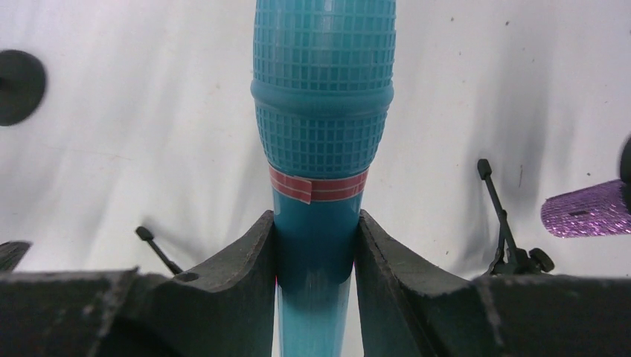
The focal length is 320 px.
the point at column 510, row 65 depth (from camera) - 37 centimeters
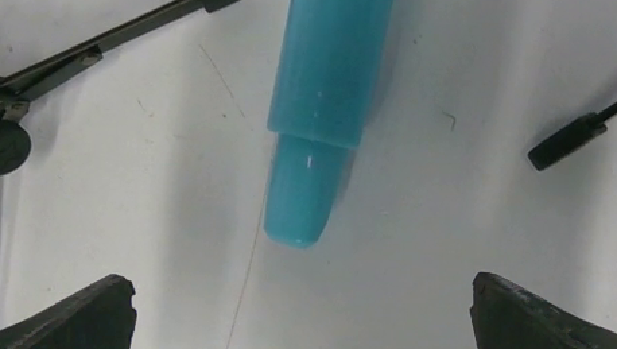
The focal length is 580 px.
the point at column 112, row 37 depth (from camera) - 22 centimeters
